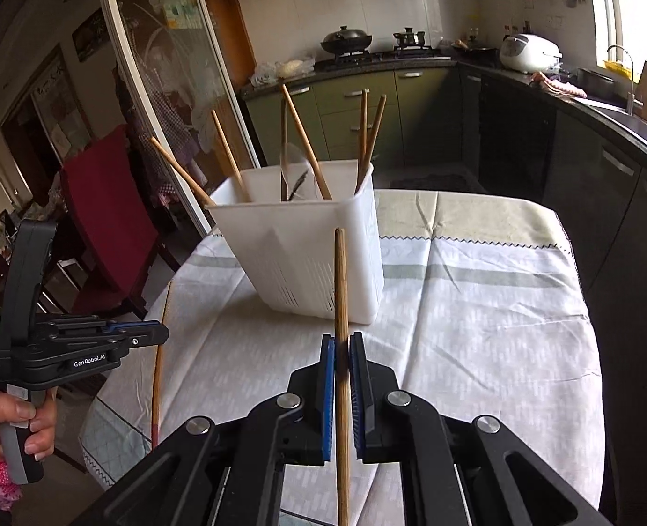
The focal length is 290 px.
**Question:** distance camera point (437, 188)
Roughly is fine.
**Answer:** Approx. 1.6m

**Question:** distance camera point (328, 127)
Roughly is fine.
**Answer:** Approx. 1.6m

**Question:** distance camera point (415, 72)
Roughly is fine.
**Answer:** Approx. 1.3m

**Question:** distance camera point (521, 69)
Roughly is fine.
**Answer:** Approx. 0.9m

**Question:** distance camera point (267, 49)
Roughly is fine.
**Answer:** Approx. 1.7m

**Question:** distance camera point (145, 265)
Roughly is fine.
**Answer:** Approx. 1.1m

